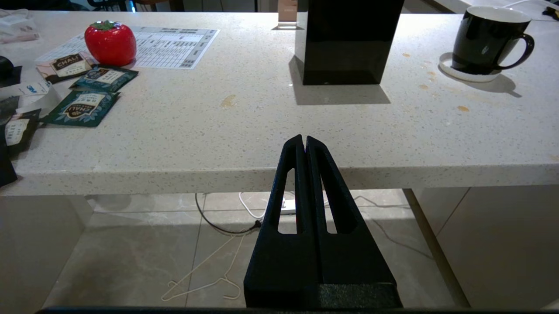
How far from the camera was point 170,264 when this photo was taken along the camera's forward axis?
1.179 m

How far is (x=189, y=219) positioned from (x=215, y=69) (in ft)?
3.270

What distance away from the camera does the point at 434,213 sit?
1.180m

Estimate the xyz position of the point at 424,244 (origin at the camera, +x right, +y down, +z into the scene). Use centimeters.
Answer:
(64.8, 38.0, 125.0)

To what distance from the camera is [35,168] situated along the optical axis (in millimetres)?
326

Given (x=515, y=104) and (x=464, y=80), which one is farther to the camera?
(x=464, y=80)

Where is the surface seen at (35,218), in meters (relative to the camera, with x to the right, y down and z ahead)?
(-0.913, 0.215, 1.015)

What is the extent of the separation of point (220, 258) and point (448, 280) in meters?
0.947

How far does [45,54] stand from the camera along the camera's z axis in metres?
0.547

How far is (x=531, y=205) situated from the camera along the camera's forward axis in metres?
0.732

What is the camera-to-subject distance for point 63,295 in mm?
1081

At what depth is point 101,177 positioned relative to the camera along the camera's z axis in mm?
328

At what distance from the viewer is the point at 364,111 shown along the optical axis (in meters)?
0.427

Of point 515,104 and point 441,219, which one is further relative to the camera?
point 441,219

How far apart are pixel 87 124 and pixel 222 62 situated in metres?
0.264

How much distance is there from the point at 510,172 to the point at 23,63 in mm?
825

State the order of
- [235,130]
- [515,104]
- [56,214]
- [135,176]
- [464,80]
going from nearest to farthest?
1. [135,176]
2. [235,130]
3. [515,104]
4. [464,80]
5. [56,214]

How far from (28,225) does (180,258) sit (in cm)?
55.7

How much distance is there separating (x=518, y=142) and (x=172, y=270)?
1.212 metres

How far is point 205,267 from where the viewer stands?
1176 mm

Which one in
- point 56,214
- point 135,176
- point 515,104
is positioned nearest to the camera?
point 135,176

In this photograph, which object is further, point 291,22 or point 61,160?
point 291,22

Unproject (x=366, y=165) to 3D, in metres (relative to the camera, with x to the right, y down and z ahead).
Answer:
(0.104, 0.007, 0.341)
